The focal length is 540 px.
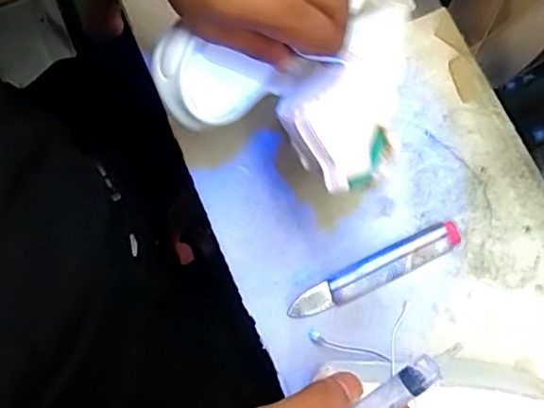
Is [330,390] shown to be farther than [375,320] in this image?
No

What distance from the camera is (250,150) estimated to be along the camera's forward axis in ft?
1.682

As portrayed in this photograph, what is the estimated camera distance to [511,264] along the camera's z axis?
49.1 centimetres

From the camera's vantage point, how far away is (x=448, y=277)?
48.8 centimetres

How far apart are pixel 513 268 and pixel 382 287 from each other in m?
0.120

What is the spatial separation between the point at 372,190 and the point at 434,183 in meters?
0.059

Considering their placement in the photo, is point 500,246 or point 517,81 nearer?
point 500,246

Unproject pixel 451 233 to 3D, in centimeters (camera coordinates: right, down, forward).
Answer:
(16.1, 2.7, 48.8)

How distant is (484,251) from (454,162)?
0.086m

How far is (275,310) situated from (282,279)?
0.093ft

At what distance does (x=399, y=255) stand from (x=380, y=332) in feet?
0.230

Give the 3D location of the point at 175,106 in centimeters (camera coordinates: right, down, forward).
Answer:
(-6.8, -6.9, 38.2)

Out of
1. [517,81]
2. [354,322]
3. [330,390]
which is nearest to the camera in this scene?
[330,390]

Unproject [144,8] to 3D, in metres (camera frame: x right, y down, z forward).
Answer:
(-0.134, -0.203, 0.568)

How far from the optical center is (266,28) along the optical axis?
0.335 metres

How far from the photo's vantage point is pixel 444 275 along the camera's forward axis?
48.8cm

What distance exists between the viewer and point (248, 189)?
1.673 ft

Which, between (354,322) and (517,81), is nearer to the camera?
(354,322)

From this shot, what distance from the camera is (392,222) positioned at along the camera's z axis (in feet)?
1.643

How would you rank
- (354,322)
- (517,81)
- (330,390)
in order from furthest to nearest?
(517,81)
(354,322)
(330,390)

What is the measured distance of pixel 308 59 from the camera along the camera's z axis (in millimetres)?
386

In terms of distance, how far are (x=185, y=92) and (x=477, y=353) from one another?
0.333m

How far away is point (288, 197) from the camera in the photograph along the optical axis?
0.507 meters
